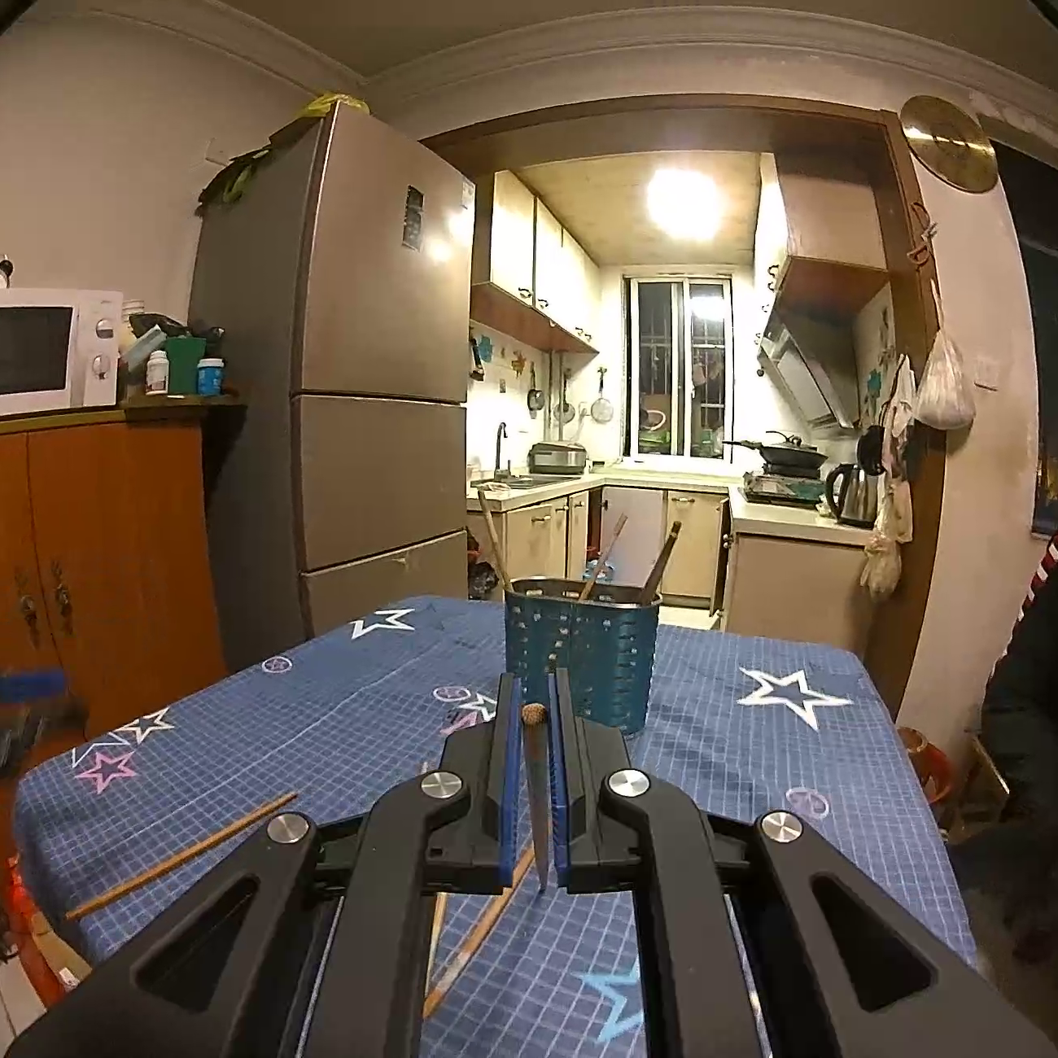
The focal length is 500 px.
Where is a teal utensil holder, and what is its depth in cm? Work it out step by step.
Pixel: (583, 652)
Edges: (505, 646), (652, 662)
Span in the image = sqrt((652 - 505)**2 + (662 - 646)**2) = 148 px
Real span ~ 14.3 cm
Distance from the camera = focal length * real span / span in the image = 500 * 14.3 / 148 = 48.3 cm
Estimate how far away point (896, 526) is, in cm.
111.3
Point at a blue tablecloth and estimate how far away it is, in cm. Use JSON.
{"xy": [761, 782], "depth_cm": 37.6}
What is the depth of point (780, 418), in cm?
293.0
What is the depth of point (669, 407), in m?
3.395
